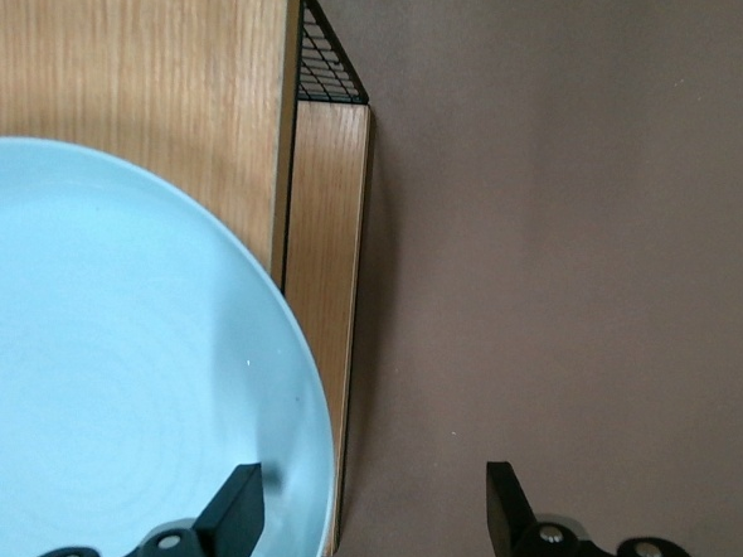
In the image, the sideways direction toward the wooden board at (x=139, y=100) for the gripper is left.
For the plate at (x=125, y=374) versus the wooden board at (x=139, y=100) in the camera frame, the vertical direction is down.
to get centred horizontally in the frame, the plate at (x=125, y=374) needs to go right.
